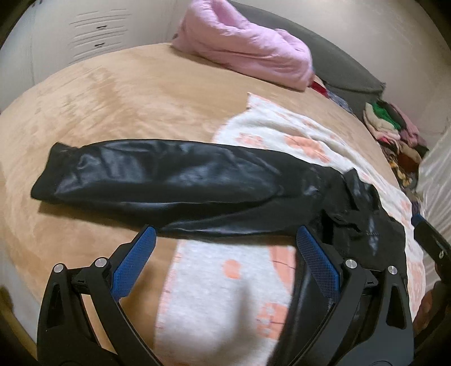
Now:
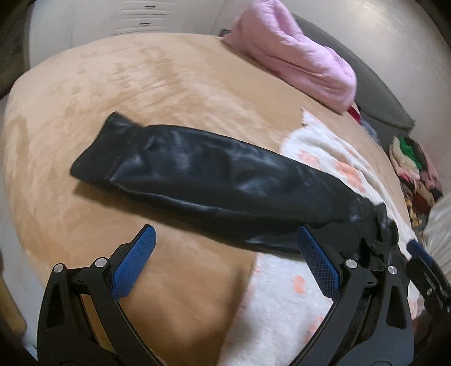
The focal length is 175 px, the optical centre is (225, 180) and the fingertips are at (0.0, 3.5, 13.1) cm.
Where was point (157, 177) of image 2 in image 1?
[87, 186]
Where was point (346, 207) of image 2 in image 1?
[296, 180]
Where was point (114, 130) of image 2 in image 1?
[56, 156]
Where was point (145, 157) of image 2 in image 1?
[78, 172]
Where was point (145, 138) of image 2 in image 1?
[78, 157]
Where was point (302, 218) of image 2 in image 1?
[232, 199]
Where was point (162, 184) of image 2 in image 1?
[90, 191]
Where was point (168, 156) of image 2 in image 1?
[95, 168]
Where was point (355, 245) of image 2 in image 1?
[308, 219]
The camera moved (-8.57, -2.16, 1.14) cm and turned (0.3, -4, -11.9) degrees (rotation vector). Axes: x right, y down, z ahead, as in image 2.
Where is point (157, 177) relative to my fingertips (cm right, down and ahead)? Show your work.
Match in image 1: (87, 186)
Lens distortion: too large to triangulate
Estimated depth ≈ 15.2 cm
Right of the camera ≈ -6.2 cm
Down from the camera ≈ -0.2 cm
From the fingertips = (right, down, depth) − fingertips = (-6.2, -0.2, 15.2) − (0.0, 3.5, 13.1) = (-6.2, -3.7, 2.1) cm
Between the fingers? no
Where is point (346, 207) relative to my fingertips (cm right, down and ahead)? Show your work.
Match in image 1: (296, 180)
Lens distortion: too large to triangulate
Estimated depth ≈ 26.3 cm
Right of the camera ≈ 22.2 cm
Down from the camera ≈ 5.1 cm
From the fingertips = (right, down, depth) − fingertips = (22.2, 5.1, 26.3) − (0.0, 3.5, 13.1) = (22.2, 1.6, 13.2) cm
Between the fingers? no
